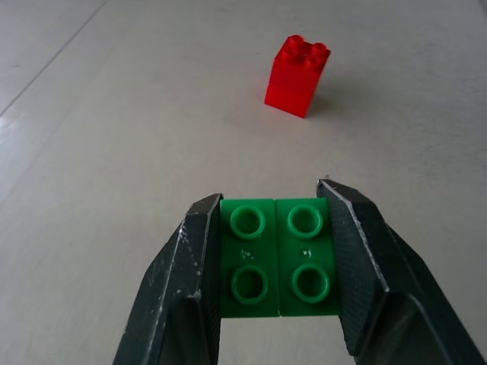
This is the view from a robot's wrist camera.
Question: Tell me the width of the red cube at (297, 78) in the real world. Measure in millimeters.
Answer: The red cube at (297, 78) measures 31 millimeters across.

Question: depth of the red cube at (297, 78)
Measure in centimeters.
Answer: The range from the camera to the red cube at (297, 78) is 19.0 centimeters.

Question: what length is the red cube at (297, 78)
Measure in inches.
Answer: The real-world length of the red cube at (297, 78) comes to approximately 1.8 inches.

